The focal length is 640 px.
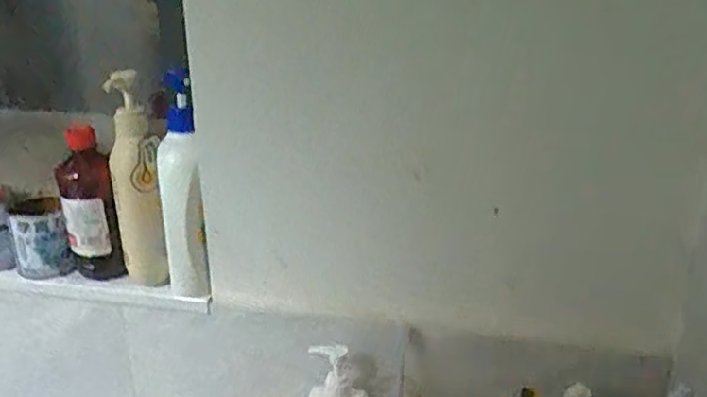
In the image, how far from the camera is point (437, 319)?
66.6cm

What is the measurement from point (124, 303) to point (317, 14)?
46.5 centimetres

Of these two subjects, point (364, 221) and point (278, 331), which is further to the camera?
point (278, 331)

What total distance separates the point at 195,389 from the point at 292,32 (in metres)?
0.481

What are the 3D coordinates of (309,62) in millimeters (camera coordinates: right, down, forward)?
(-33, -103, 483)

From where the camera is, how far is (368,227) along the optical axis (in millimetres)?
621

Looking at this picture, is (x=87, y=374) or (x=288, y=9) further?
(x=87, y=374)

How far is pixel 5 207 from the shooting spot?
2.404 feet

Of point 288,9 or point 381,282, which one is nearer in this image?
point 288,9

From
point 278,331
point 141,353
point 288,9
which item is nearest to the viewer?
point 288,9

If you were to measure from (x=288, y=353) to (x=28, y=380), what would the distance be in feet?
1.297

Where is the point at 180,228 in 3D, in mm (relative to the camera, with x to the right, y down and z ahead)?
(-190, 33, 699)

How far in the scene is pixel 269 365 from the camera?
70.9 cm

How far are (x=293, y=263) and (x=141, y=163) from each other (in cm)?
19.3

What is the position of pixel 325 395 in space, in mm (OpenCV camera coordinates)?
(-30, 214, 693)

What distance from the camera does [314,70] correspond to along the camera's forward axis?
48.8cm

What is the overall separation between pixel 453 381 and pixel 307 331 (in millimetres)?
175

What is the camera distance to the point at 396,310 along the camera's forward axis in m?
0.674

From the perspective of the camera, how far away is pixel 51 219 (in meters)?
0.739

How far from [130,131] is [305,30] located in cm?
30.3

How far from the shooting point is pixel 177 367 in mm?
760

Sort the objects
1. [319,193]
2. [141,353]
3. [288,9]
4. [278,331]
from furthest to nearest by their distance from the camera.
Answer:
[141,353] → [278,331] → [319,193] → [288,9]

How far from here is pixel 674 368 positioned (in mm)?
580
